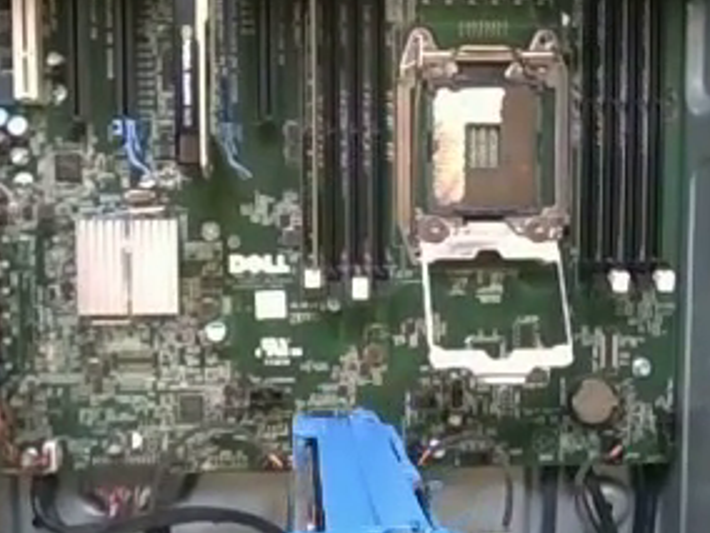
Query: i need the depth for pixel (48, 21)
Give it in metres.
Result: Around 0.422 metres.
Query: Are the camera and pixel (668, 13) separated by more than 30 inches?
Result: No
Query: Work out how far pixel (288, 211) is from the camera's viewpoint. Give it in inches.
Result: The camera is 17.1 inches from pixel (288, 211).
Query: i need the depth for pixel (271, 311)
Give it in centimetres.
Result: Maybe 43.2 centimetres.
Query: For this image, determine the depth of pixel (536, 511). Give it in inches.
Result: Depth: 18.2 inches.
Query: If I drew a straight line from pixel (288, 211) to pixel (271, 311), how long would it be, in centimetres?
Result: They're about 4.4 centimetres apart.
